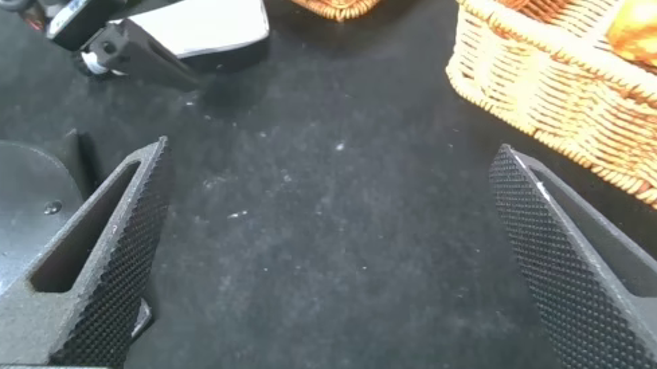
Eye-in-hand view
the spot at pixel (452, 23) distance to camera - 0.298 metres
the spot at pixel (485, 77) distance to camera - 0.245 metres
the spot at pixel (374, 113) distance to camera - 0.274 metres
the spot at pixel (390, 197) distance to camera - 0.244 metres
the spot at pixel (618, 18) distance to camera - 0.220 metres
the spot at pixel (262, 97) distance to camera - 0.297 metres
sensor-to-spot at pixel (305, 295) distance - 0.226 metres
